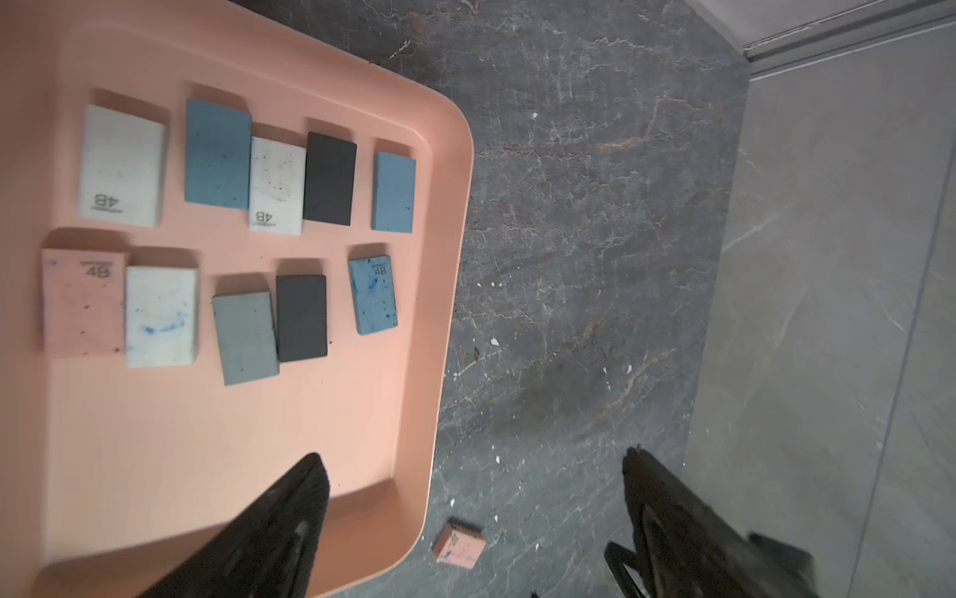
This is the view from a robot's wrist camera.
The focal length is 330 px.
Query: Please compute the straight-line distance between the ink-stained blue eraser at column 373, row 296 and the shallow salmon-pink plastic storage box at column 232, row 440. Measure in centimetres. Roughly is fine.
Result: 10cm
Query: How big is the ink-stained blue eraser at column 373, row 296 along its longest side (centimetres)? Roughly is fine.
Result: 4cm
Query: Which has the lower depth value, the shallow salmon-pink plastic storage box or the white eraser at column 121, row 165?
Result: the white eraser
